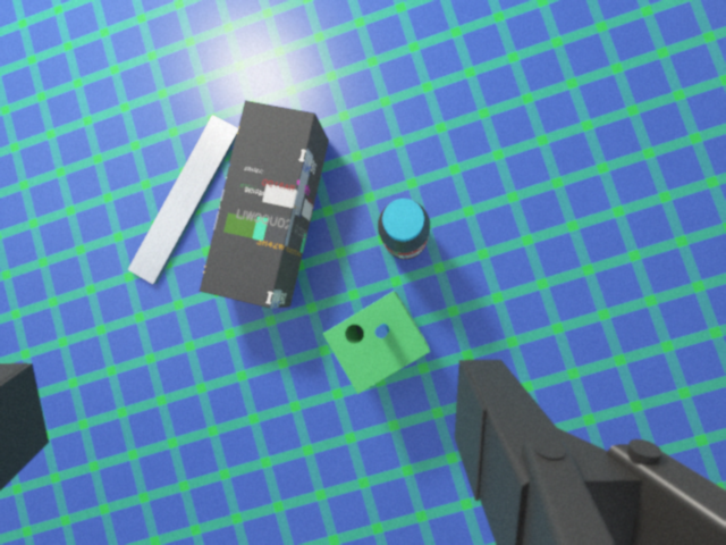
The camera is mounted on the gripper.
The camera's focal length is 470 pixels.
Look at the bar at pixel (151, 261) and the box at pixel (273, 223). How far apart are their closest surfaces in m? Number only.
0.027

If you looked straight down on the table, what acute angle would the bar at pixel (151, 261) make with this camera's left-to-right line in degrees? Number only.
61

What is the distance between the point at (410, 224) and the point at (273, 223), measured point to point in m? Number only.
0.118

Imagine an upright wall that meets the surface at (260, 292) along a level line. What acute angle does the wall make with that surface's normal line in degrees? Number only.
0

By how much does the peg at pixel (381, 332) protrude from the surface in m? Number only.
0.036

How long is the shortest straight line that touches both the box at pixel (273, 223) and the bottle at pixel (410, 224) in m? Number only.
0.072

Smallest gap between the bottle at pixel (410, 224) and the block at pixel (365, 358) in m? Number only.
0.032

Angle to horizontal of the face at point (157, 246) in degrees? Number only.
0

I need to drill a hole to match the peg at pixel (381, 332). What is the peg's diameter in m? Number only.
0.009

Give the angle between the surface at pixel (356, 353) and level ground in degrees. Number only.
0

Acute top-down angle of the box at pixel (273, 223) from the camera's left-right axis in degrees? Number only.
77

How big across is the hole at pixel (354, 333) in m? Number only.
0.016

